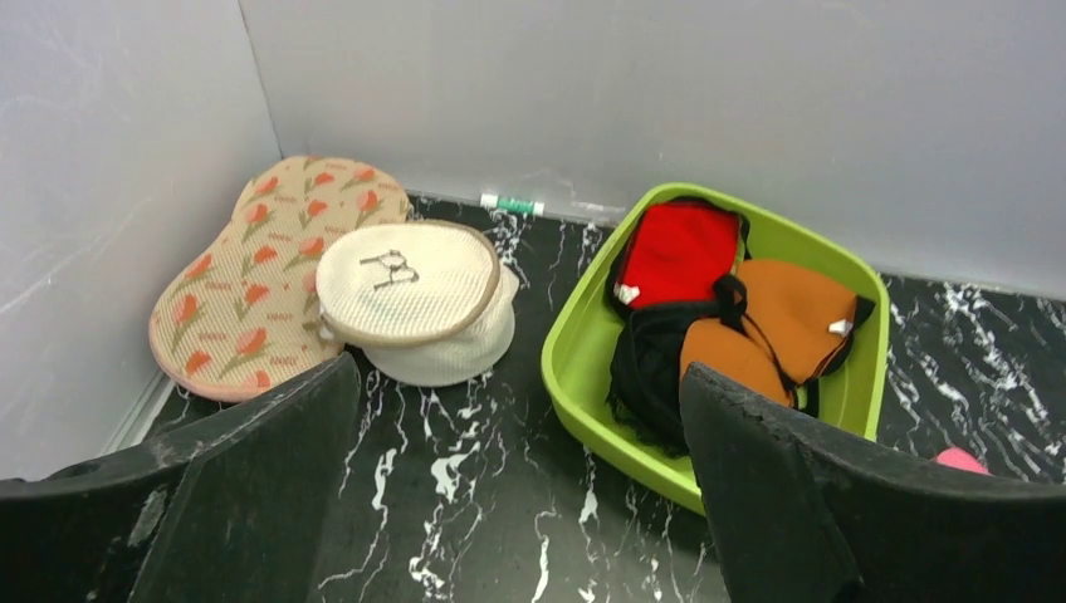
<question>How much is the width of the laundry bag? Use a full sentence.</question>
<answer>The laundry bag measures 0.158 meters across.</answer>
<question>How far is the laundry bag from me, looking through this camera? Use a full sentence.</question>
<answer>The laundry bag lies at roughly 0.464 meters from the camera.</answer>
